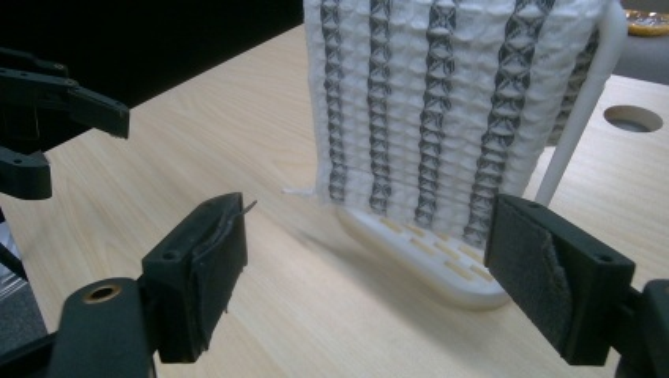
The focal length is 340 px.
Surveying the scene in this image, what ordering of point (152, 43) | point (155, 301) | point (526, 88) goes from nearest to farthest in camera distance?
point (155, 301), point (526, 88), point (152, 43)

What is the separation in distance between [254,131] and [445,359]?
0.32m

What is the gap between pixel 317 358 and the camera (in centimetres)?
22.9

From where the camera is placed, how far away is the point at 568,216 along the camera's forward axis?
0.28 meters

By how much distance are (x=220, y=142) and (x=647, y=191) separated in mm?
429

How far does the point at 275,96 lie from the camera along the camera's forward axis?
1.572 feet

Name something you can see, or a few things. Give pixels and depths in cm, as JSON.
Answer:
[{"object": "towel", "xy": [442, 103], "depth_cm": 17.1}]

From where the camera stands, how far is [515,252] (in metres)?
0.09

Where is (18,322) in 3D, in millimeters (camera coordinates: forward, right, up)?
(1108, -1024, -434)

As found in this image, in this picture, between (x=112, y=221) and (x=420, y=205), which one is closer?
(x=420, y=205)

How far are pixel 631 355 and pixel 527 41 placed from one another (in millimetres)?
110

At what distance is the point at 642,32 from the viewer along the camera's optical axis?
1680 mm

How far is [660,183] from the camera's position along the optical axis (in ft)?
0.95

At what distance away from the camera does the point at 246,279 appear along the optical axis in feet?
0.92

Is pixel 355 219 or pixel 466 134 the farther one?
pixel 355 219

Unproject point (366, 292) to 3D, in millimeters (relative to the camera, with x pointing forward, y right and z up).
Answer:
(258, 25, -78)

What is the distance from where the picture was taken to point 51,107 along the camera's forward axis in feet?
0.77

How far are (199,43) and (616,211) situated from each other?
110.9cm
